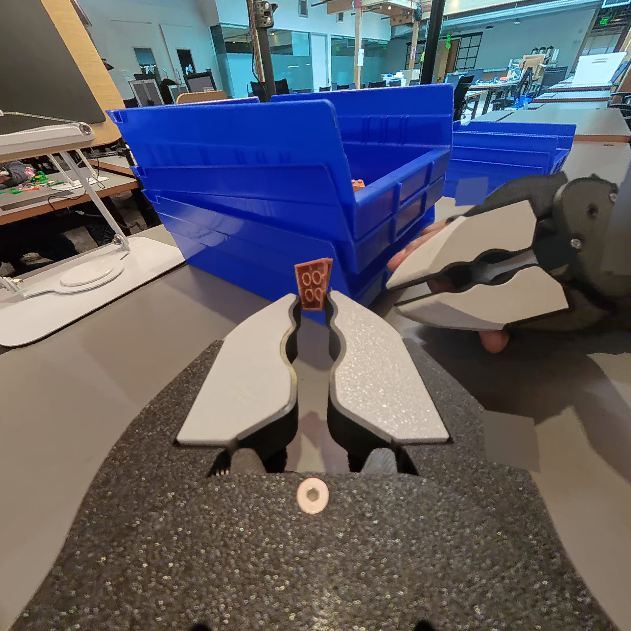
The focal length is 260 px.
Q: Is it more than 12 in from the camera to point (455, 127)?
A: Yes
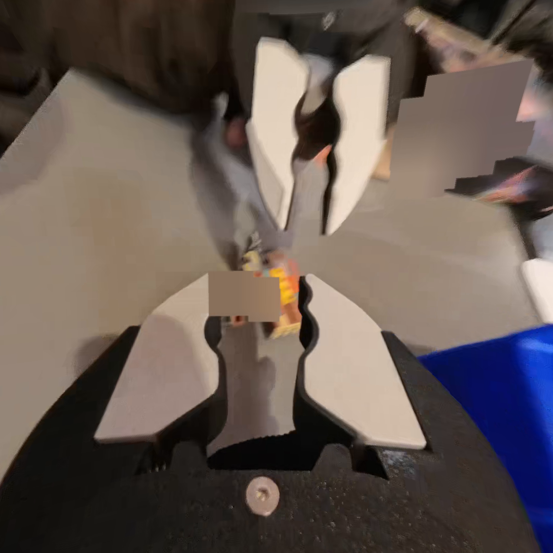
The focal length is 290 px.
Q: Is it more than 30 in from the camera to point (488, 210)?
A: No
